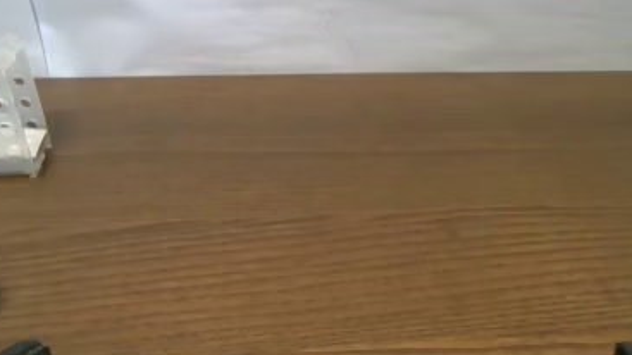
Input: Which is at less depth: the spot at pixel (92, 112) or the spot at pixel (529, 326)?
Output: That's the spot at pixel (529, 326).
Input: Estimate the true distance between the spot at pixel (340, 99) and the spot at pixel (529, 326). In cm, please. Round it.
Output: Around 32cm, point to point.
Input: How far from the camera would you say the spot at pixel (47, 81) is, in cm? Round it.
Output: Roughly 59cm from the viewpoint.
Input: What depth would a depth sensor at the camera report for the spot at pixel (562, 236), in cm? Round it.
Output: That's 39cm.
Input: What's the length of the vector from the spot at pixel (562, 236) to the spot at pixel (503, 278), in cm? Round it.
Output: Close to 7cm.
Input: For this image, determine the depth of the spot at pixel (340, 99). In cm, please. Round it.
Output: 57cm or so.
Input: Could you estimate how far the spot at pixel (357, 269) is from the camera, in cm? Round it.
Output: Roughly 36cm from the viewpoint.
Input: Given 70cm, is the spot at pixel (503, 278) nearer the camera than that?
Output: Yes.
